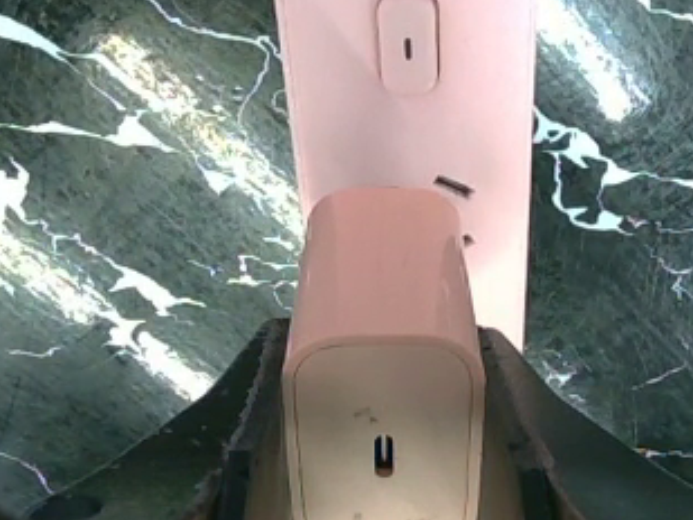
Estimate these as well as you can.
[request] From the camera's point of view, is the point at (229, 110) more than 80 millimeters away?
A: No
B: Yes
[reply] B
[request] From the camera's point of view, is the point at (667, 402) more than 100 millimeters away?
A: No
B: Yes
[reply] B
[request] From the camera's point of view, is the point at (424, 61) more than 80 millimeters away?
A: No
B: Yes
[reply] B
[request] From the camera's point of view, is the point at (380, 131) more than 400 millimeters away?
A: No
B: Yes
[reply] A
[request] From the camera's point of view, is the point at (243, 128) more than 100 millimeters away?
A: No
B: Yes
[reply] B
[request] From the camera's point of view, is the point at (485, 460) more than 200 millimeters away?
A: No
B: Yes
[reply] A
